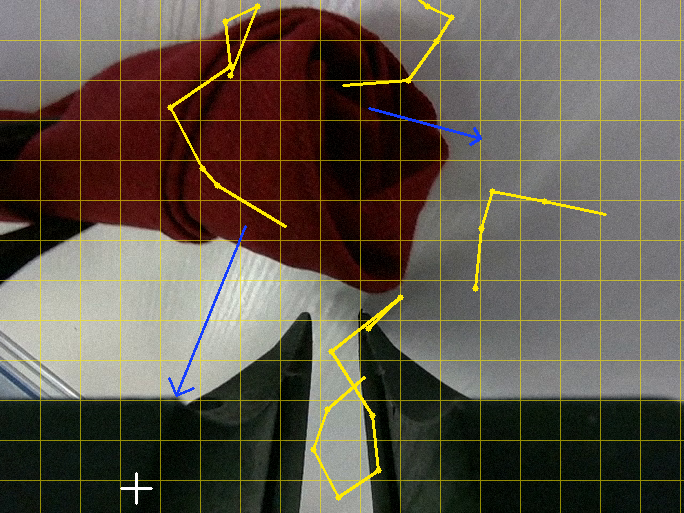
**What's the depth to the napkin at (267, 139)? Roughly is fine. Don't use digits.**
Eighty-two millimetres.

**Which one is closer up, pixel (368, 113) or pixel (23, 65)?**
Pixel (368, 113).

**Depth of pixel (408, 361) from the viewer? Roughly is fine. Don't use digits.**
Ninety-seven millimetres.

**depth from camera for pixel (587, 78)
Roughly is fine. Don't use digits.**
Eighty-eight millimetres.

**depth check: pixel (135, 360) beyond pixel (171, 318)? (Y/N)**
Y.

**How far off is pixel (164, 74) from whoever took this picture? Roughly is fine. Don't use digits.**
Ninety-two millimetres.

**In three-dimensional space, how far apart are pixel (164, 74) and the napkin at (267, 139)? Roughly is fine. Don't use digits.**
Thirty-two millimetres.

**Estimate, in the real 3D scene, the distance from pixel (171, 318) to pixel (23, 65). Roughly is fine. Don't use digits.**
One hundred twenty-five millimetres.

